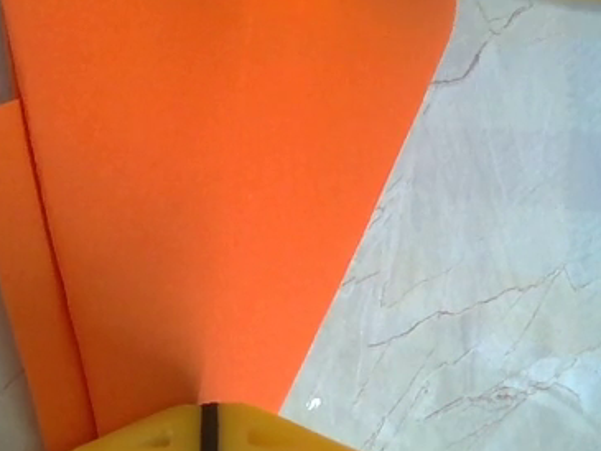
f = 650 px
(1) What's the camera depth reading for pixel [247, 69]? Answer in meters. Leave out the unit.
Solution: 0.092
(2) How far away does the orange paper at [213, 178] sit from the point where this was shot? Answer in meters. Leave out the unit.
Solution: 0.089
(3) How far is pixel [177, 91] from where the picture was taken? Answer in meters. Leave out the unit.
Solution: 0.082
